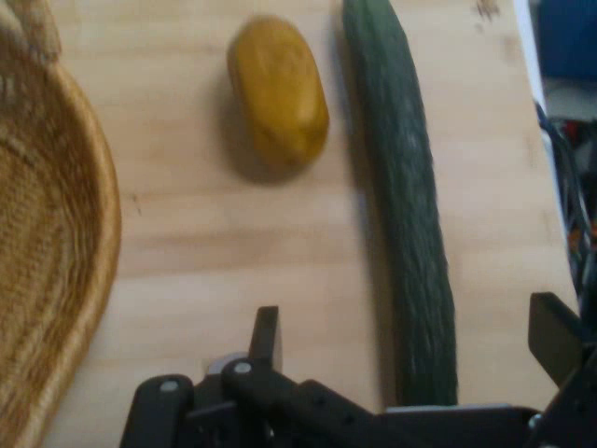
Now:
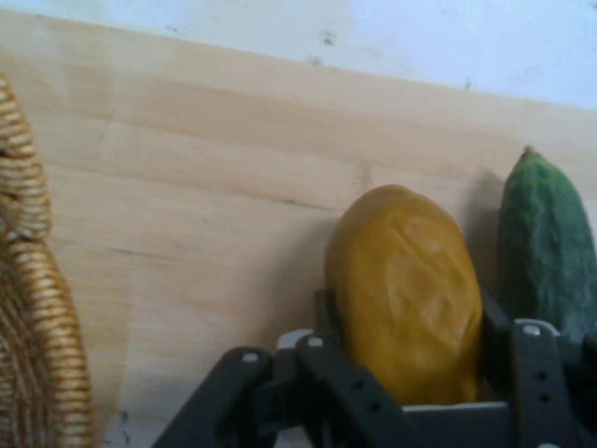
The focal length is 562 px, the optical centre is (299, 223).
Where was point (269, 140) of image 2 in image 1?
[185, 15]
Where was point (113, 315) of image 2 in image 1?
[109, 142]
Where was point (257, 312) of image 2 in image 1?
[202, 123]
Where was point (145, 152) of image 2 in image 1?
[104, 39]
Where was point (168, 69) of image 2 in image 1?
out of view
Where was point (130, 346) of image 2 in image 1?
[124, 158]
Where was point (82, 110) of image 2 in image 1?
[56, 21]
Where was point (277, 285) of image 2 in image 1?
[211, 105]
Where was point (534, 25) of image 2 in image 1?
out of view
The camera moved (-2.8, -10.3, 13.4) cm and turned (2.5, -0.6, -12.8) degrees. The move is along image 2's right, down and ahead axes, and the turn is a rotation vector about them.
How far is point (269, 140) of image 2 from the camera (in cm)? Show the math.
In image 1: (185, 15)
Lens distortion: small
Corrected for the turn = (185, 15) rotated by (-2.5, 0.6, 12.8) degrees = (238, 24)
Parallax in y = 24 - 140 = -116 px
Pixels from centre = 24 - 223 = -199 px
Depth = (focal length · move down - pixels from centre · move ahead) / parallax = (562 · (-10.3) - (-199) · 13.4) / (-116) = (-5788.6 - (-2666.6)) / (-116) = -3122 / (-116) = 26.9 cm
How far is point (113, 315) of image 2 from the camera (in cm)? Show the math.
In image 1: (109, 142)
Lens distortion: small
Corrected for the turn = (109, 142) rotated by (-2.5, 0.6, 12.8) degrees = (136, 128)
Parallax in y = 128 - 315 = -187 px
Pixels from centre = 128 - 223 = -95 px
Depth = (focal length · move down - pixels from centre · move ahead) / parallax = (562 · (-10.3) - (-95) · 13.4) / (-187) = (-5788.6 - (-1273)) / (-187) = -4515.6 / (-187) = 24.1 cm
